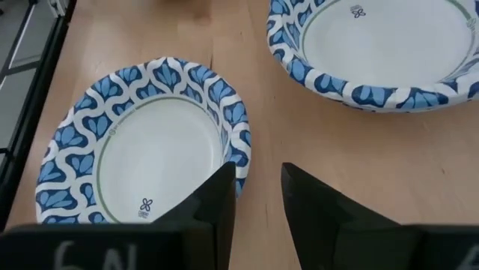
Projected onto the approach axis, the distance from the fingertips to the top bowl at pixel (383,55) comes to 11.9cm.
To center the top bowl at pixel (383,55) on the tool axis, the gripper moves 11.2cm right and 4.7cm up.
